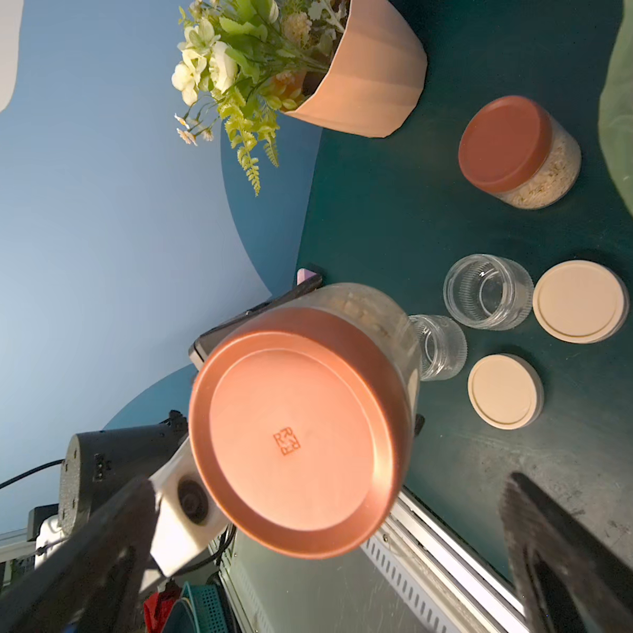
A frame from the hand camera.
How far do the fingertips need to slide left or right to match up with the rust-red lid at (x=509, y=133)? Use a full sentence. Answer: Measured left/right from the fingertips, the rust-red lid at (x=509, y=133) sits 17.5 cm right.
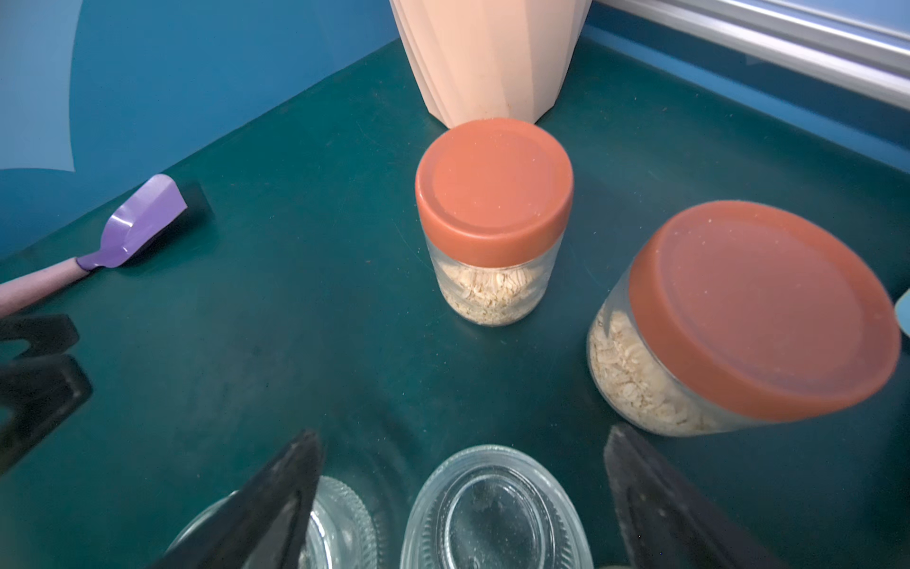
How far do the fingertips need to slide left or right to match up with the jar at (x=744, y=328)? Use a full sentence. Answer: Measured left/right from the fingertips, the jar at (x=744, y=328) sits 10.2 cm right.
